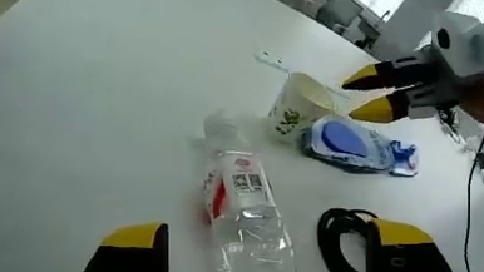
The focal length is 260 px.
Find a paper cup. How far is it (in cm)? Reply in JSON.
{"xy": [305, 102], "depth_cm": 32.0}
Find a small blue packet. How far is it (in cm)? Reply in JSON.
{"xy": [339, 142], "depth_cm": 42.8}
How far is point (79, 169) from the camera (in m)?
0.179
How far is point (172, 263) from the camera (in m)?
0.171
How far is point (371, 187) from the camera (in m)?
0.408
